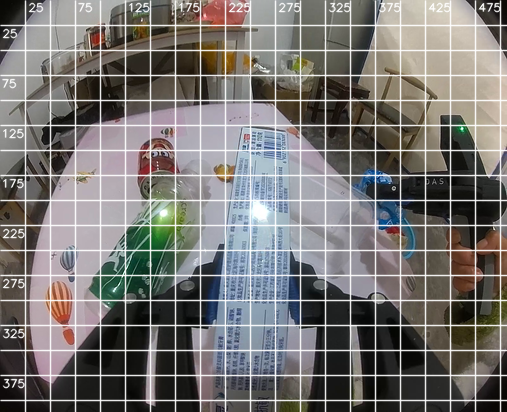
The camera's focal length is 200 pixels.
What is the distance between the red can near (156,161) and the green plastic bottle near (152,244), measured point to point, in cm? Roughly 12.2 cm.
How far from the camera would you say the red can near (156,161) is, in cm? Roughly 23.2 cm.
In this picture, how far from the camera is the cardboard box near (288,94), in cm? Roughly 130.1 cm.
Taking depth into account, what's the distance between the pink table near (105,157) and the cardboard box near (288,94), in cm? Roughly 133.6 cm.
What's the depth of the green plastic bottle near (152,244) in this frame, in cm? Roughly 16.0 cm.
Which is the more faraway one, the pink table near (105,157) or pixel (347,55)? Pixel (347,55).
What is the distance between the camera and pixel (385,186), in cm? Roughly 18.7 cm.
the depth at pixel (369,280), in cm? Roughly 20.3 cm.
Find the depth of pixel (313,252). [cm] Roughly 23.0 cm.
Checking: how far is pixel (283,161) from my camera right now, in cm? Roughly 12.3 cm.
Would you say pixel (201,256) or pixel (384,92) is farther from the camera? Pixel (384,92).
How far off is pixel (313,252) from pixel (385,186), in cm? Roughly 11.9 cm.
